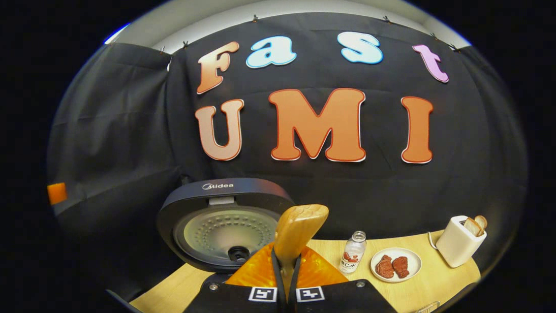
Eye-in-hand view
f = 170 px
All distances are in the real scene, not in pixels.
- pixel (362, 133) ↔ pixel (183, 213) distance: 60.3cm
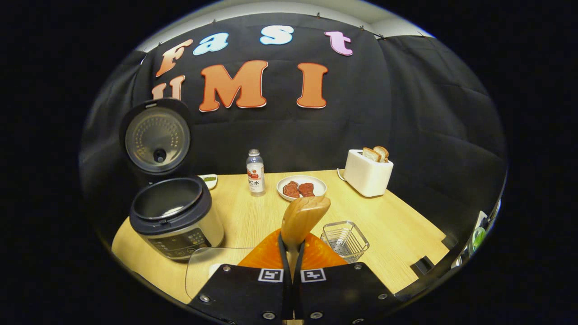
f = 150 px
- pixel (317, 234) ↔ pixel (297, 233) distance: 30.1cm
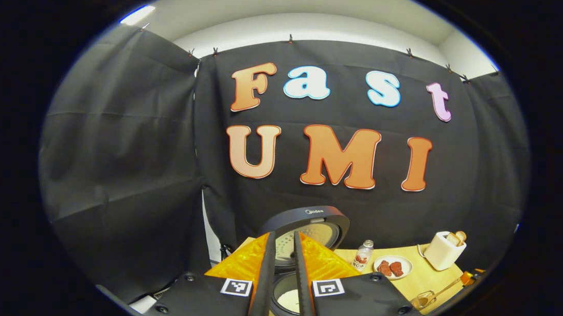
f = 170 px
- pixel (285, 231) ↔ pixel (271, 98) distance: 74.7cm
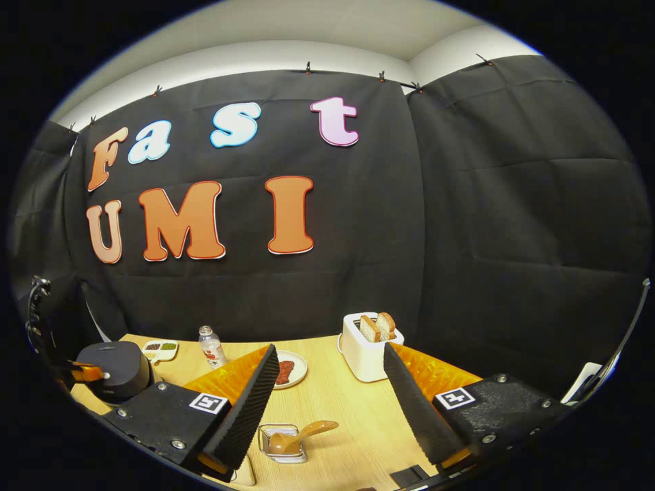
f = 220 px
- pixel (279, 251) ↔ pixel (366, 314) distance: 38.6cm
